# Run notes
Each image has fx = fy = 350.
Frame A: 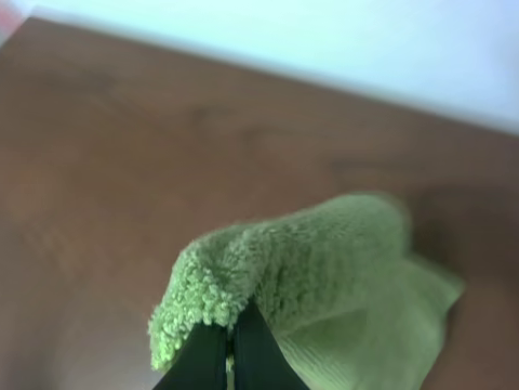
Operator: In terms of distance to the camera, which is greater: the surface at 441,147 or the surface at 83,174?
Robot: The surface at 83,174.
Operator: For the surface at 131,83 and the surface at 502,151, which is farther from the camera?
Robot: The surface at 131,83.
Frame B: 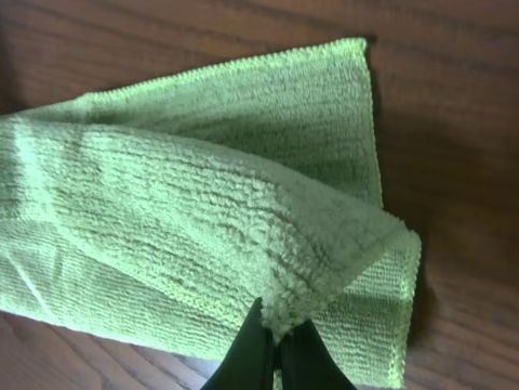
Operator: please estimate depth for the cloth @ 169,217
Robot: 6.0 in.
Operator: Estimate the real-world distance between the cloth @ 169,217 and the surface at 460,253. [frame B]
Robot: 4.5 in.
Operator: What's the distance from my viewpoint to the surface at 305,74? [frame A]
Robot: 17.6 in.
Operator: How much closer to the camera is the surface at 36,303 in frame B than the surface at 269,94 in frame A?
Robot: 9.8 in.
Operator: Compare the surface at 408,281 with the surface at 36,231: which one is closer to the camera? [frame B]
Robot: The surface at 408,281.
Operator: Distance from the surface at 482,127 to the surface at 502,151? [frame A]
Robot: 1.2 in.
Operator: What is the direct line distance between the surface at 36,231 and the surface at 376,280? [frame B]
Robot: 7.1 in.
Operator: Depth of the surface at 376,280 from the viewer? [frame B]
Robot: 5.1 in.
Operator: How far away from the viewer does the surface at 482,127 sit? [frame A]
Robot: 14.6 in.
